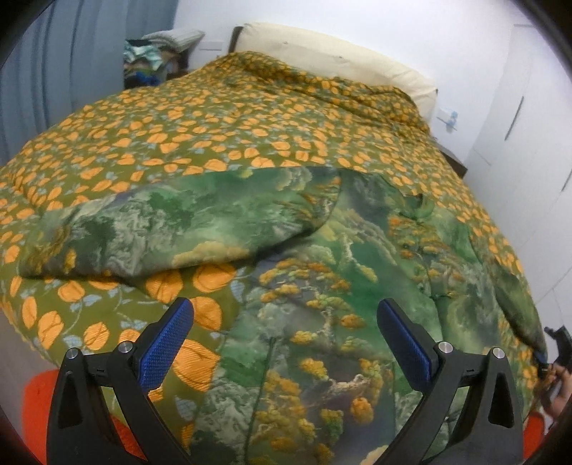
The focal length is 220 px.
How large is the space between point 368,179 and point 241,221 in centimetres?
29.9

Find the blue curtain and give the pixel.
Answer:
[54,72]

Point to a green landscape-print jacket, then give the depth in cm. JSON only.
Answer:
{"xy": [322, 322], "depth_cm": 21.5}

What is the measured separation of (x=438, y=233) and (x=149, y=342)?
516 mm

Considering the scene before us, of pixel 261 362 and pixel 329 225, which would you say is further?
pixel 329 225

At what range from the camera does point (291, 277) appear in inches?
9.91

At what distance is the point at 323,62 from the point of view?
121.6 cm

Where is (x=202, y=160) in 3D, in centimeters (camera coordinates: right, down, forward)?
(-16.0, -15.3, 39.6)

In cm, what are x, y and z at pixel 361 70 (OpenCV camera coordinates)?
(56.4, -122.8, 120.2)

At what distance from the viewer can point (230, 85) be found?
1027mm

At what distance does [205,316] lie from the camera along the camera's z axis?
0.211 meters

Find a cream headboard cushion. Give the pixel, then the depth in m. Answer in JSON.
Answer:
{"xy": [340, 54], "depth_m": 1.170}

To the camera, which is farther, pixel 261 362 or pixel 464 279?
pixel 464 279

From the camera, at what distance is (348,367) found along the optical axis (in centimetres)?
18.1

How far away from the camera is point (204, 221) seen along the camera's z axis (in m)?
0.255

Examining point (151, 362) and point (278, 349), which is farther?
point (278, 349)

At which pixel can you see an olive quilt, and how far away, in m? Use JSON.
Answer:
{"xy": [215, 136], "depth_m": 0.476}

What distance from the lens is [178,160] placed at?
0.384m

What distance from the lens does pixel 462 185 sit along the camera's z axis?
759 mm

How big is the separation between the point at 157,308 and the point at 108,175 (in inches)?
11.65

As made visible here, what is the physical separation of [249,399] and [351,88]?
1458 mm
